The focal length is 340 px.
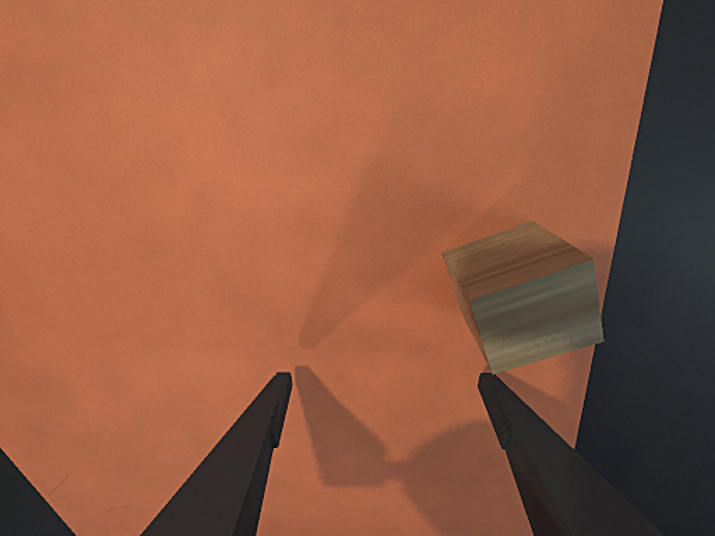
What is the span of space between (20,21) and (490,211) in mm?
163

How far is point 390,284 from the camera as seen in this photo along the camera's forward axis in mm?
141

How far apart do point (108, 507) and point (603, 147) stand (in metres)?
0.315

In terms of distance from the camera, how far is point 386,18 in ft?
0.336

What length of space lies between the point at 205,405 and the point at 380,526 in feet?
0.456

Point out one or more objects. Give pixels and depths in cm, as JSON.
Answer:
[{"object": "block", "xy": [525, 295], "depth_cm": 10.1}]

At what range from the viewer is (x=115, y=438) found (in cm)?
18.1

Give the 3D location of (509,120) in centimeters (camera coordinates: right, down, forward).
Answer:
(5.1, -5.0, 11.5)

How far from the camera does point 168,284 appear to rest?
5.55 inches

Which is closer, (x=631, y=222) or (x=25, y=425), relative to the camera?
(x=631, y=222)

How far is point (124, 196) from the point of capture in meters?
0.125

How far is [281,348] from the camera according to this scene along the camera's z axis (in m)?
0.155

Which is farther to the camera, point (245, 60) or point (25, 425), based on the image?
point (25, 425)

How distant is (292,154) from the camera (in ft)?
0.391

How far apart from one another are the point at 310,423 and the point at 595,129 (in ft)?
0.579

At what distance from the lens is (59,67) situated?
0.354ft

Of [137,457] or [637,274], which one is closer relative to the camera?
[637,274]

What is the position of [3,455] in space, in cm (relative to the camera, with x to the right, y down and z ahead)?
(-19.6, 10.4, 18.8)
